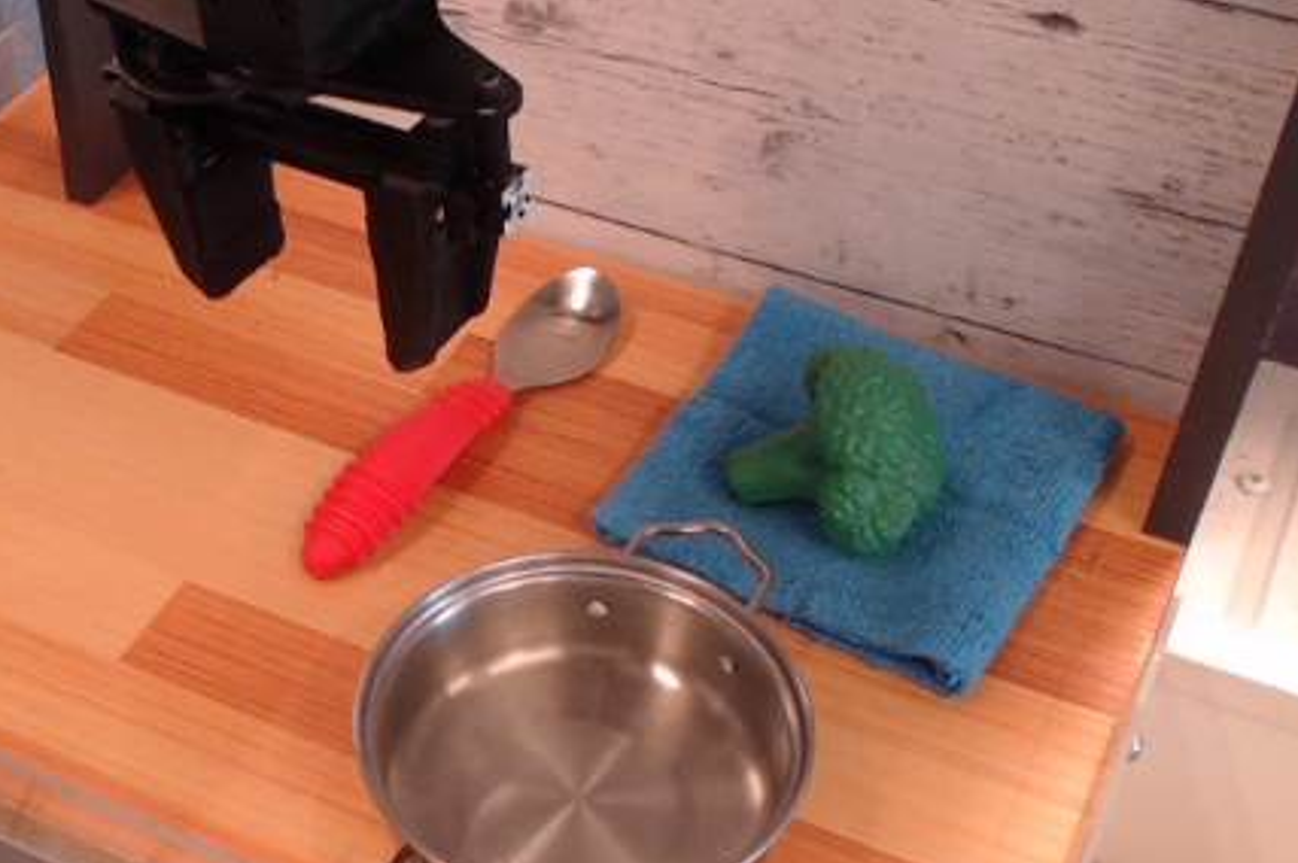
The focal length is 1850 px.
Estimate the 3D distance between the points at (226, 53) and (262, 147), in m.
0.026
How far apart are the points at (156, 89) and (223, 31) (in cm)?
3.0
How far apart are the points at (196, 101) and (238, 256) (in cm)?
4.2
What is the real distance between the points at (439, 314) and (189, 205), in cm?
6.4
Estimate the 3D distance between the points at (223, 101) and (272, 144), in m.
0.014
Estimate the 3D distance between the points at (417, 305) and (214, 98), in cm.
6.2
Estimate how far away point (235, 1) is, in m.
0.343
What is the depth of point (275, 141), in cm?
37.3
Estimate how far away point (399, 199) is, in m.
0.347
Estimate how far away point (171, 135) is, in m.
0.378
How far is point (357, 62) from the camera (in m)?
0.348
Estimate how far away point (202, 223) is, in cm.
39.7
